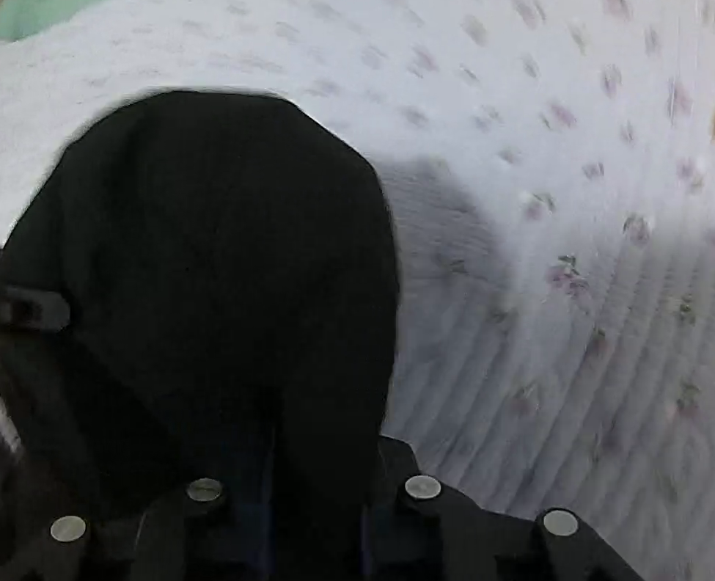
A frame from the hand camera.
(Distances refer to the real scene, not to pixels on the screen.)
<question>Length of the straight line joining the spot at x=119, y=265 and the spot at x=151, y=536? Answer in a sentence.</question>
<answer>The 3D distance between the spot at x=119, y=265 and the spot at x=151, y=536 comes to 9.8 cm.</answer>
<question>At what distance from the camera does the spot at x=119, y=265 appear? Answer in a sentence.</question>
<answer>Measured from the camera, the spot at x=119, y=265 is 13.5 cm away.</answer>
<question>What depth would a depth sensor at the camera report for the spot at x=151, y=536? Answer in a sentence.</question>
<answer>The spot at x=151, y=536 appears at a camera distance of 6.4 cm.</answer>
<question>What is the distance between the spot at x=221, y=559 and the spot at x=559, y=554, measured point to point? Answer in a sentence.</question>
<answer>A string stretched from the spot at x=221, y=559 to the spot at x=559, y=554 would measure 5.9 cm.</answer>
<question>distance between the spot at x=548, y=558 and the spot at x=131, y=239? Answer in a sentence.</question>
<answer>The 3D distance between the spot at x=548, y=558 and the spot at x=131, y=239 comes to 14.3 cm.</answer>
<question>Estimate the distance between the camera and the spot at x=221, y=559. Answer in a sentence.</question>
<answer>From where the picture was taken, the spot at x=221, y=559 is about 6.6 cm away.</answer>
